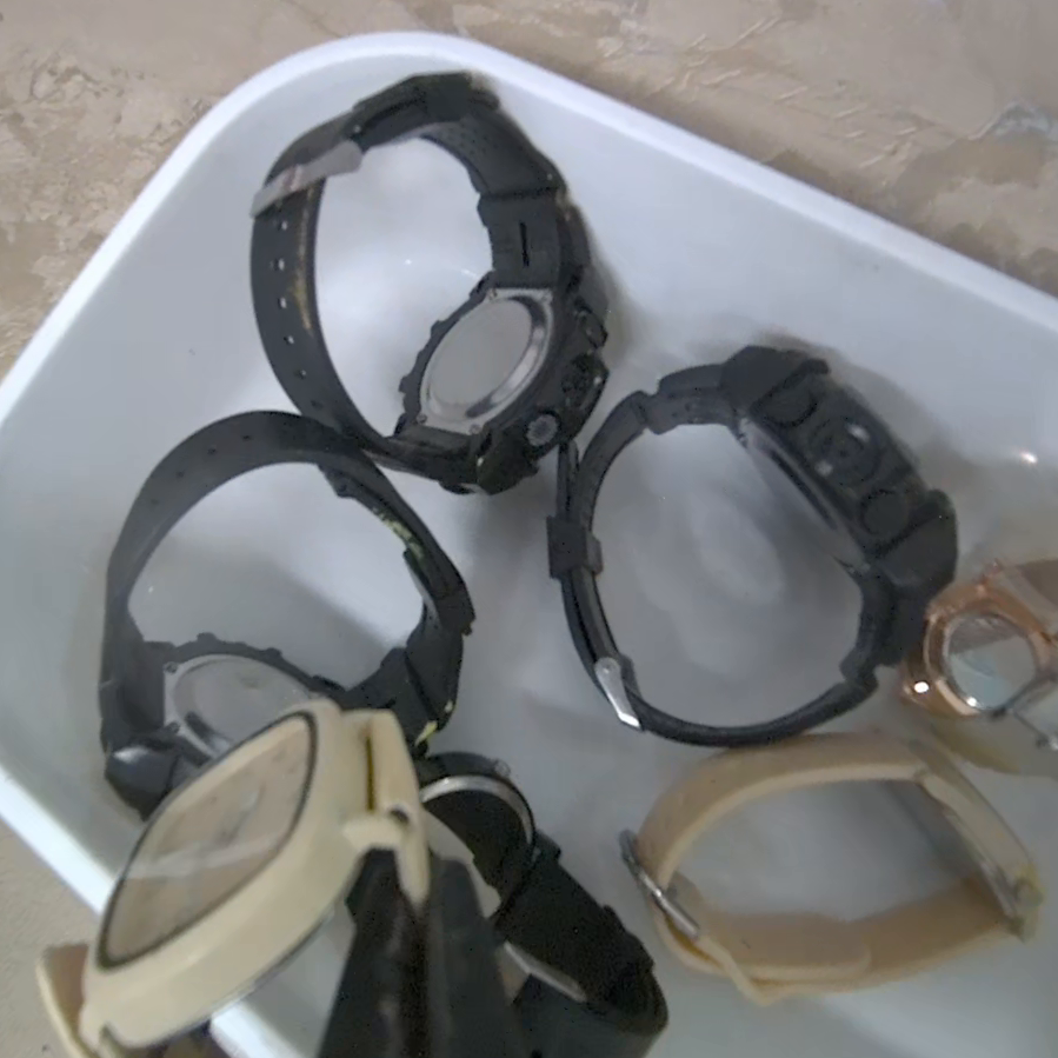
Q1. The gripper's maximum opening is 90mm. Is the tan watch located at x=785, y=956 too wide to go between the fingers? (Y/N)
A1. N.

Q2. which direction does the tan watch have to move sideways to be centered in the pic?
A2. left

